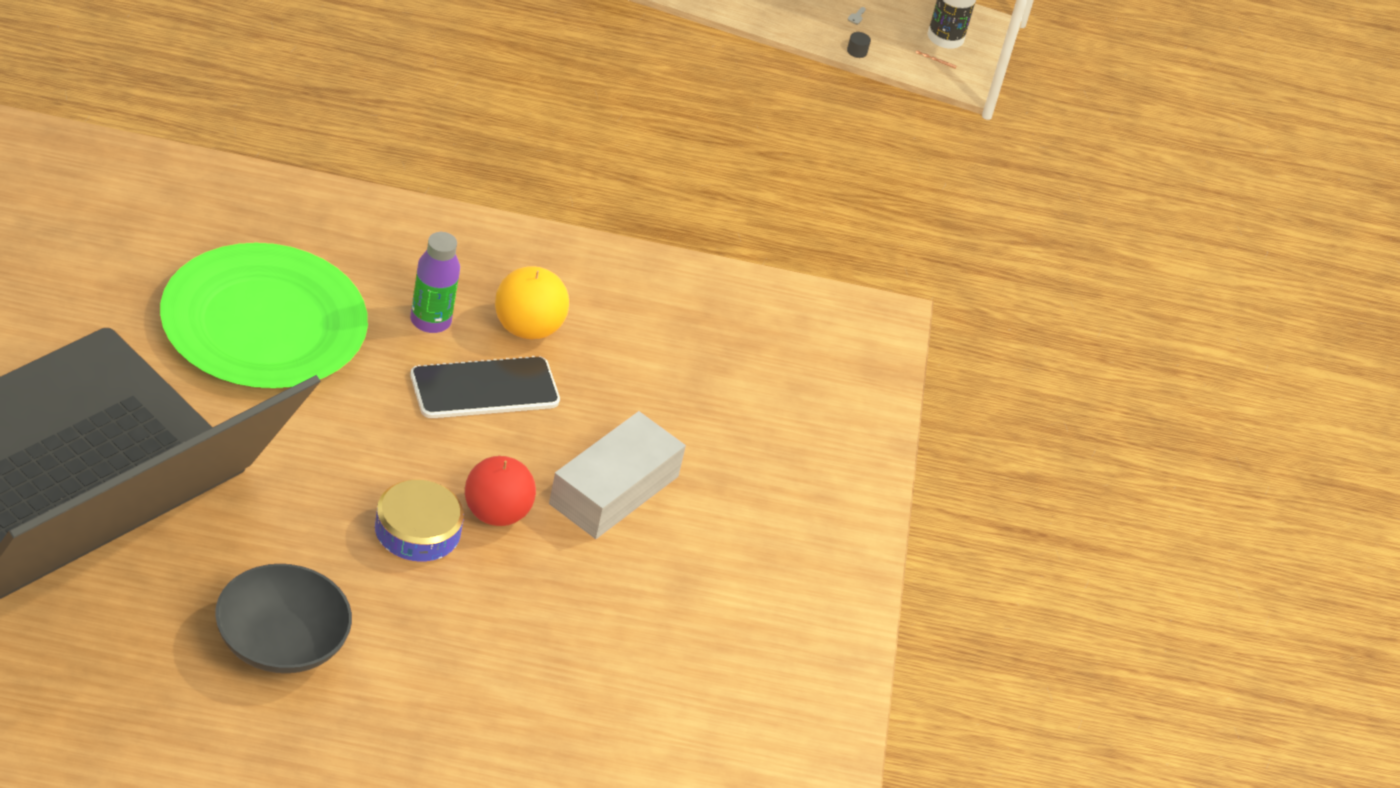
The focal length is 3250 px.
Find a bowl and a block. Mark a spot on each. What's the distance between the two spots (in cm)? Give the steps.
Bowl: pixel (283, 617), depth ≈ 309.6 cm
Block: pixel (616, 474), depth ≈ 324.2 cm
Difference across the image ≈ 34.1 cm
Depth difference = 324.2 - 309.6 = 14.6 cm
Total distance = sqrt(difference across the image^2 + depth difference^2) = sqrt(34.1^2 + 14.6^2) = 37.1 cm
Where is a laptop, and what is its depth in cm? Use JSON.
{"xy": [100, 435], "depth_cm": 320.8}
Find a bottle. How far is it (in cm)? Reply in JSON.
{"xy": [436, 284], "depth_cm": 335.5}
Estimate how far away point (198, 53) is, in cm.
463.0
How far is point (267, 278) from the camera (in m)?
3.413
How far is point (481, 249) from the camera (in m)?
3.507
